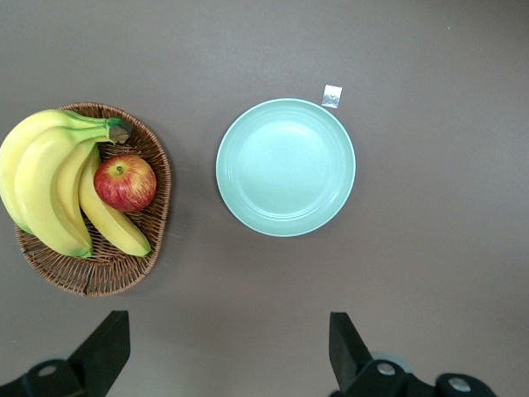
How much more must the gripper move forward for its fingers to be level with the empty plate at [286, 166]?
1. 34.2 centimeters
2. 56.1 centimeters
1. 34.2 centimeters
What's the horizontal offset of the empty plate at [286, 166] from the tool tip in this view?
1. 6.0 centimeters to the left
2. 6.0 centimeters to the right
2. 6.0 centimeters to the right
